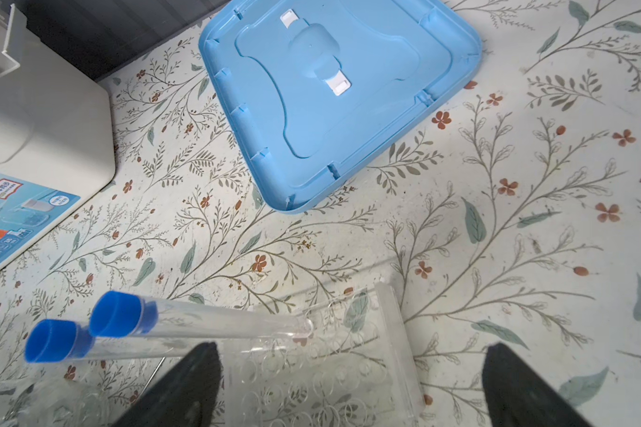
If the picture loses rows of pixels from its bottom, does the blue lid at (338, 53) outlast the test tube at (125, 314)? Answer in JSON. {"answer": "yes"}
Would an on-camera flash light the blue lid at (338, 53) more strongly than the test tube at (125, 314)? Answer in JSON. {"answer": "no"}
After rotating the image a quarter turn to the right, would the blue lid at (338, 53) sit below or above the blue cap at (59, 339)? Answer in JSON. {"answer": "below"}
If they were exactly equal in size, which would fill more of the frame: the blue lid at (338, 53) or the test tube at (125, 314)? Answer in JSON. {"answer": "the test tube"}
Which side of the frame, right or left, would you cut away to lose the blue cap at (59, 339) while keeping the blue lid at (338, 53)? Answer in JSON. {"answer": "left"}
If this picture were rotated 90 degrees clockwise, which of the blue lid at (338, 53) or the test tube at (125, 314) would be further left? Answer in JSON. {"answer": "the test tube"}
